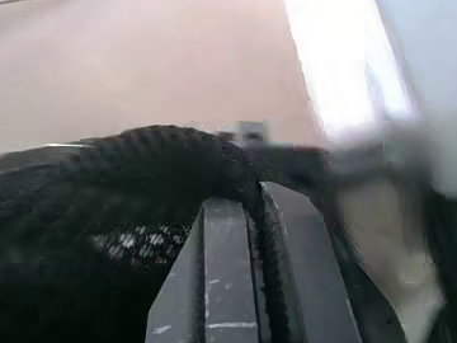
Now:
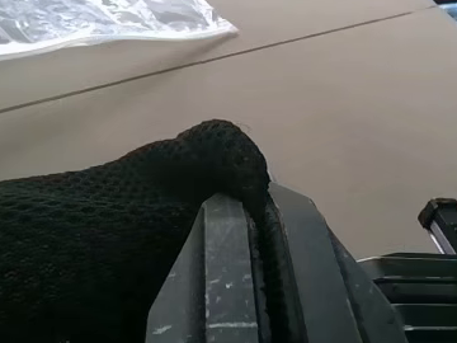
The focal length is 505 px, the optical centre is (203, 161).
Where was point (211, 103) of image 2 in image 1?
[123, 25]
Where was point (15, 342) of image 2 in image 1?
on the gripper
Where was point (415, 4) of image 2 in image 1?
out of view
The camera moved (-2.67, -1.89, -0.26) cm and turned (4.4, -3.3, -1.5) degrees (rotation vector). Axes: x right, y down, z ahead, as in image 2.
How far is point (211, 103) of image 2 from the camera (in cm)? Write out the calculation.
Same point in image 1: (123, 25)
Lens distortion: small
Without the rotation = (123, 25) rotated by (-4.4, 3.3, 1.5) degrees = (157, 65)
Parallax in x = 157 - 211 = -54 px
Pixels from centre = 157 - 203 = -46 px
Depth = (focal length * move right - pixels from centre * move ahead) / parallax = (505 * (-2.67) - (-46) * (-0.26)) / (-54) = (-1348.35 - 11.96) / (-54) = -1360.31 / (-54) = 25.2 cm
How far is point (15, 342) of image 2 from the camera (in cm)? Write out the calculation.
Same point in image 1: it moves with the camera, so can't triangulate
Depth by eye: about 7.6 cm
